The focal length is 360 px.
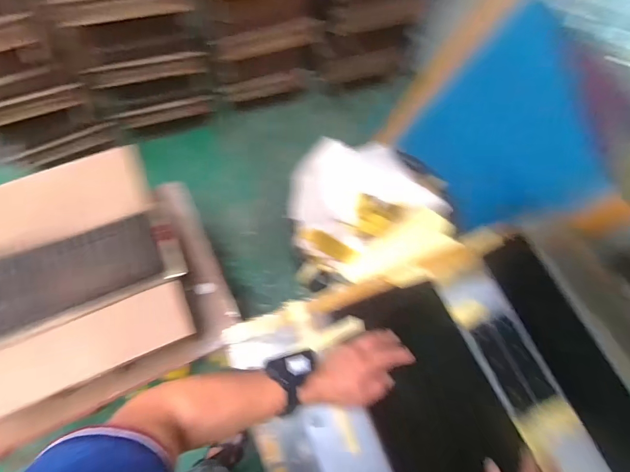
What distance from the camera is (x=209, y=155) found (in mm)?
1725

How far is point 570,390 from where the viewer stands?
27.90 inches

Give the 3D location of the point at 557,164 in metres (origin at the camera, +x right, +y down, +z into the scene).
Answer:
(0.644, -0.190, 1.011)

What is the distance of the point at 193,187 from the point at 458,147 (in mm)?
1217

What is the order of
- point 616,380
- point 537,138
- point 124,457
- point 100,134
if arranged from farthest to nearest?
point 100,134
point 537,138
point 616,380
point 124,457

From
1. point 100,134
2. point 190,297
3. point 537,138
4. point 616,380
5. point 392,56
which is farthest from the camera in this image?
point 392,56

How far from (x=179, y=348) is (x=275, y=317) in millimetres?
440

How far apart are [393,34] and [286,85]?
52.7cm

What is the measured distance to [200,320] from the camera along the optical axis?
92.4 centimetres

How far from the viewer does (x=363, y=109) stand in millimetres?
1809

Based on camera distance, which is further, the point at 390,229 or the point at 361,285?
the point at 390,229

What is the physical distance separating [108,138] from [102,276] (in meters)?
1.11

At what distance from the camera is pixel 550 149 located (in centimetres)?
103.2

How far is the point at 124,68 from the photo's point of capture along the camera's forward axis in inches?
52.69

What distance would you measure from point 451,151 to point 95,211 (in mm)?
1299

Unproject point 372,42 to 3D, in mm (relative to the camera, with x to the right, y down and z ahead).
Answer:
(254, -877, 1652)

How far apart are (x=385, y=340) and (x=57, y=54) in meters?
1.43

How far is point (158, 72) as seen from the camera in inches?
55.03

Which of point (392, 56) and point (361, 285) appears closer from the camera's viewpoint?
point (361, 285)

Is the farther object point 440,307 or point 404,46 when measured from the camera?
point 404,46

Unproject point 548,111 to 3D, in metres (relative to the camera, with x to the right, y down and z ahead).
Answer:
(0.627, -0.338, 1.019)

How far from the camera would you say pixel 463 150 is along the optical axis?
4.694 feet

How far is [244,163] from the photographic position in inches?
70.44
